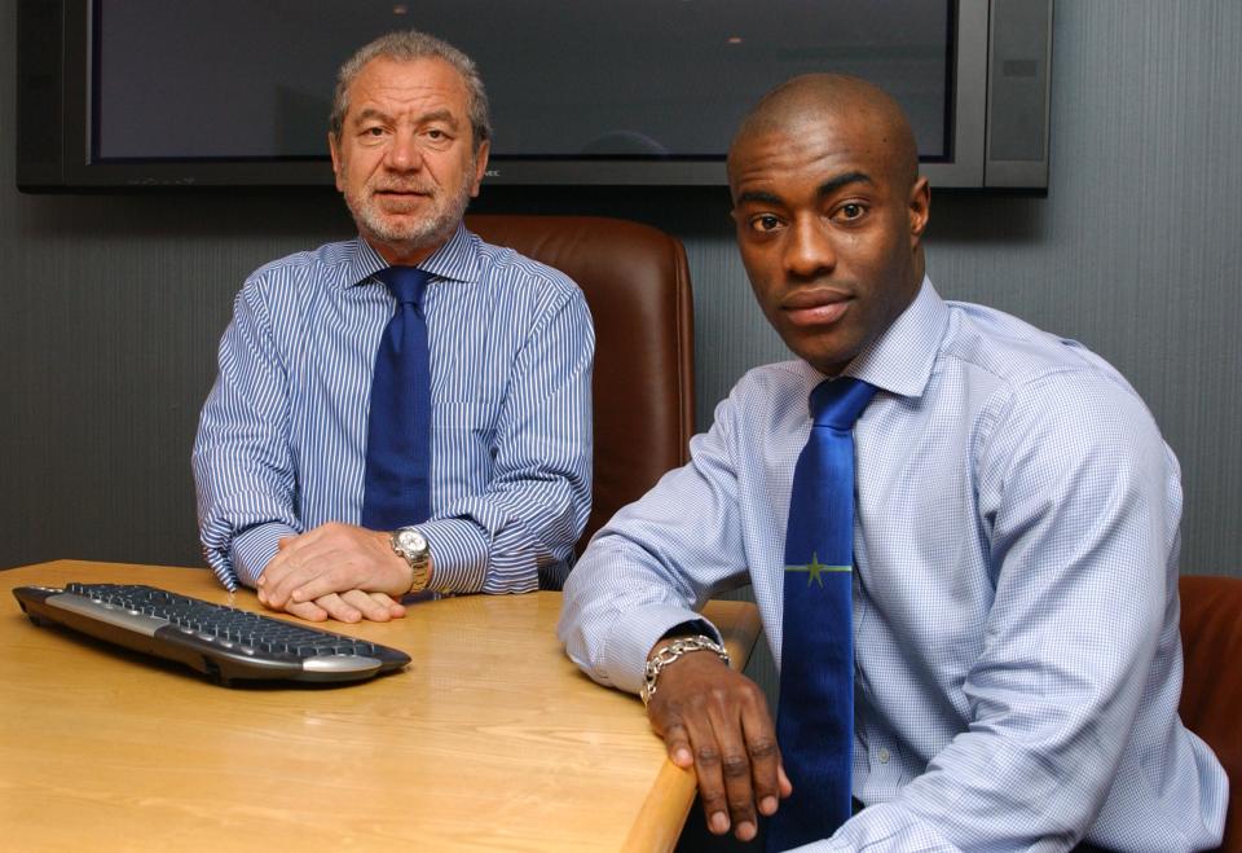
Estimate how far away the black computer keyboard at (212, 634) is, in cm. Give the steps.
Edge pixels: (12, 591), (367, 679)
Actual span ~ 29.6 cm
Apparent span = sqrt((367 - 12)**2 + (679 - 591)**2) = 366 px
Focal length ~ 1220 px
Distance from the camera = focal length * actual span / apparent span = 1220 * 29.6 / 366 = 98.7 cm
